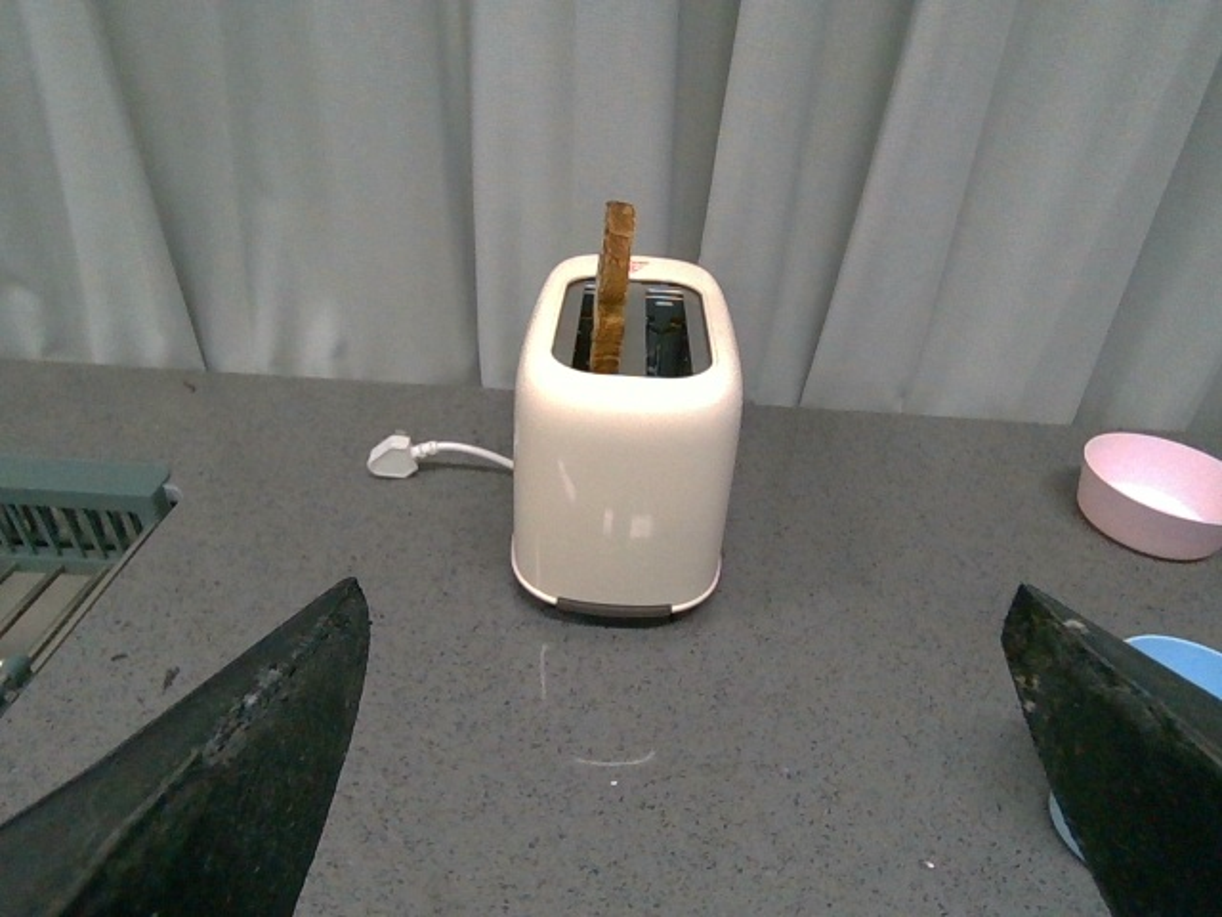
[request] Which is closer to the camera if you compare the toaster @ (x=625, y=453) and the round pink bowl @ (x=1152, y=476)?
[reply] The toaster
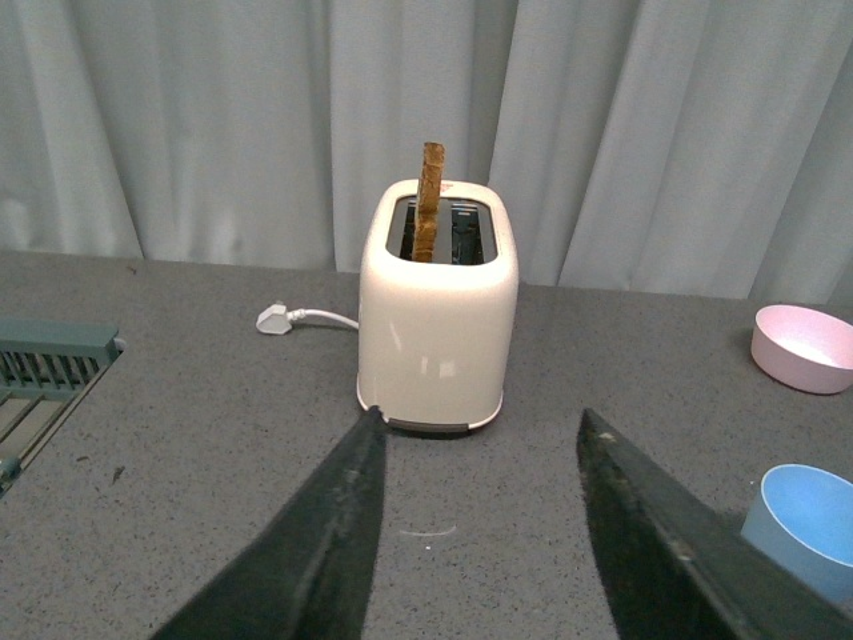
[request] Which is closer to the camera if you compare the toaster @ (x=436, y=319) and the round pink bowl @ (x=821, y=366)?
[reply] The toaster
